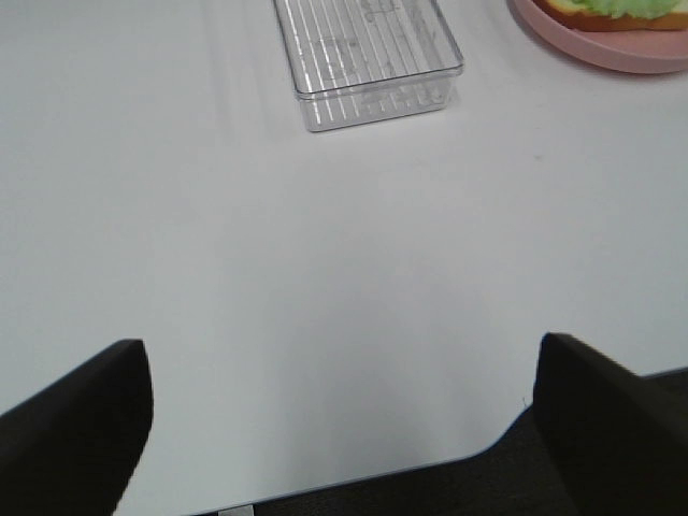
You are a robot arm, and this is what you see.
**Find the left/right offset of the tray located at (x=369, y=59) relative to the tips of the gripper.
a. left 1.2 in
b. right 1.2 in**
b. right 1.2 in

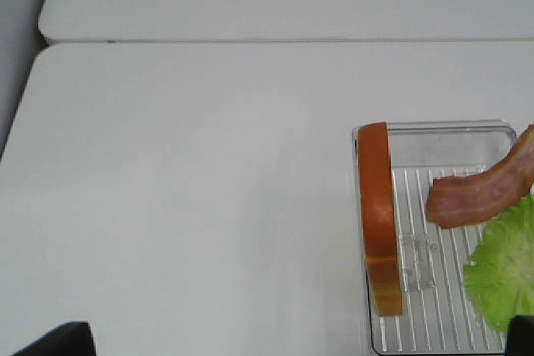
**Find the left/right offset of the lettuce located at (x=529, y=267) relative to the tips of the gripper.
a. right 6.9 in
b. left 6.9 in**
a. right 6.9 in

